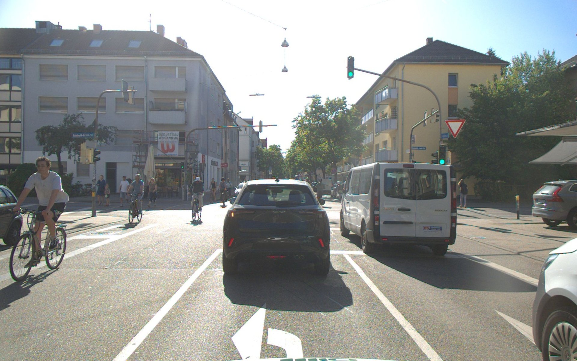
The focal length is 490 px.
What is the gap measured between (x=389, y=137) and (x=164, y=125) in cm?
2204

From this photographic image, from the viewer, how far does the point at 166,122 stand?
4335 centimetres

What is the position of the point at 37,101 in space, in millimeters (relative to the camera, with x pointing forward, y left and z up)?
(44408, 23432, 6641)

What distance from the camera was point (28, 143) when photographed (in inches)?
1745

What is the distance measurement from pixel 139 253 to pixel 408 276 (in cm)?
562

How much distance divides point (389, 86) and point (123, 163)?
2682 cm

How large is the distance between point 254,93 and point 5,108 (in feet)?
77.2

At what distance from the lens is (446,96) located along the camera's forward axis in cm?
4520

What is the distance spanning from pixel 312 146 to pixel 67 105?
26195 mm

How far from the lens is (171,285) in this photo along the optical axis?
7157 mm

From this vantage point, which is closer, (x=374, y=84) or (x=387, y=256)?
(x=387, y=256)

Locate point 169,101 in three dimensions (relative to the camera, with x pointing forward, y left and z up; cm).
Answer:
(4488, 1141, 671)

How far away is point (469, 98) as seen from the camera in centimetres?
4523

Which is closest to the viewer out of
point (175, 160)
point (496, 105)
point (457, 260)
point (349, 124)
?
point (457, 260)

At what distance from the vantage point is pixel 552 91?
45368 millimetres

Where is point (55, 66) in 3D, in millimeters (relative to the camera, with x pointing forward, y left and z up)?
(44561, 21839, 9699)

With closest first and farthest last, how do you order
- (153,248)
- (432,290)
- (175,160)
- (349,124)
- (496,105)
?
(432,290) < (153,248) < (496,105) < (175,160) < (349,124)

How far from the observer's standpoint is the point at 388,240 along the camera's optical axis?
987 cm

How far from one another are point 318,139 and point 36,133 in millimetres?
29173

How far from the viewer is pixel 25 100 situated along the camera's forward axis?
44.3 metres

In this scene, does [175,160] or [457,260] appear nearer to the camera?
[457,260]

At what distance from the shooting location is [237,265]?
304 inches

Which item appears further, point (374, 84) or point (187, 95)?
point (374, 84)
